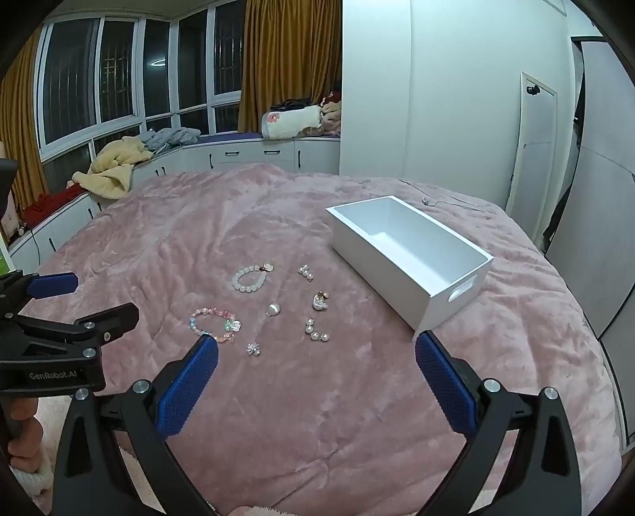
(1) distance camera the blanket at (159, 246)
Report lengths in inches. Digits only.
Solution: 18.2
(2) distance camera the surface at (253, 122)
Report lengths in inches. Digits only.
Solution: 80.0
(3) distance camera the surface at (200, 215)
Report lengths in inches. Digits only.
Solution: 22.0
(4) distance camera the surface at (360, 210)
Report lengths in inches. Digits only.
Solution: 21.0
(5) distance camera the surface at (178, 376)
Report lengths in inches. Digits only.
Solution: 2.8
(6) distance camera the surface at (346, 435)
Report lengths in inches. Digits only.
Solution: 9.6
